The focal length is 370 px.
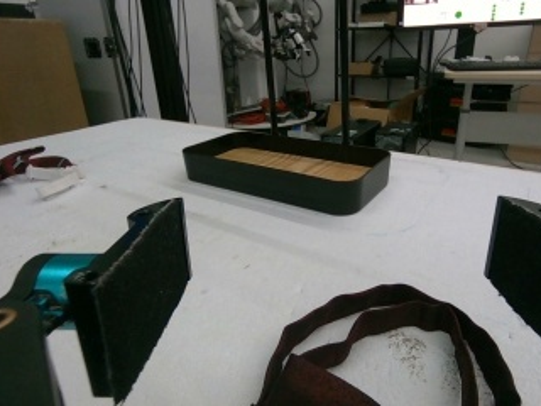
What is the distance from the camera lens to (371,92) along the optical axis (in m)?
3.105

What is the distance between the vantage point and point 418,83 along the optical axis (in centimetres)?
269.0

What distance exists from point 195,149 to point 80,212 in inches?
5.04

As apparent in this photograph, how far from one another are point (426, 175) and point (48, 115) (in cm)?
197.5

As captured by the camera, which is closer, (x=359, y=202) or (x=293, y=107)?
(x=359, y=202)

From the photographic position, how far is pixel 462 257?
9.02 inches

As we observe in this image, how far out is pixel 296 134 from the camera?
2791 mm

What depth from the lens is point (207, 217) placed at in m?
0.309

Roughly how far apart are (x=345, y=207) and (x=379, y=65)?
2.926 metres

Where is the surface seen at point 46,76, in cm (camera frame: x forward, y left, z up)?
(181.7, 105.7, 59.8)

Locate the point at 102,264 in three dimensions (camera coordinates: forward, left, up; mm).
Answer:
(65, 29, -11)

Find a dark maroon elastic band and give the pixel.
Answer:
(396,320)

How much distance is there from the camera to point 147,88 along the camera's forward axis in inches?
59.64

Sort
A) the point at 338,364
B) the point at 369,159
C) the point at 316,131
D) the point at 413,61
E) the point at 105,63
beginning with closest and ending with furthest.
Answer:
the point at 338,364, the point at 369,159, the point at 105,63, the point at 413,61, the point at 316,131

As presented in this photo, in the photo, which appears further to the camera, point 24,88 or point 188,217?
point 24,88

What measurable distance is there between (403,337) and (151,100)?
154.8 centimetres

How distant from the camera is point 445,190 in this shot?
32.9 centimetres

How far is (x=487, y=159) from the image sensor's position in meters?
2.268
